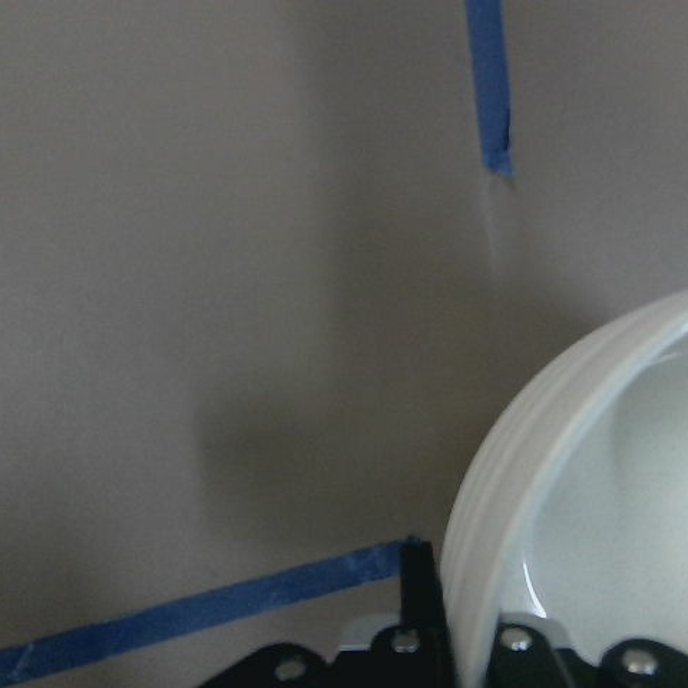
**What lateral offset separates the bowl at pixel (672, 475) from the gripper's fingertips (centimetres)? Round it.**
Right: 6 centimetres

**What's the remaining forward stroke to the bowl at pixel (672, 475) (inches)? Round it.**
1 inch

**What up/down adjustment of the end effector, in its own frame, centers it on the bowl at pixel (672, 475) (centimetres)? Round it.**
Up: 2 centimetres

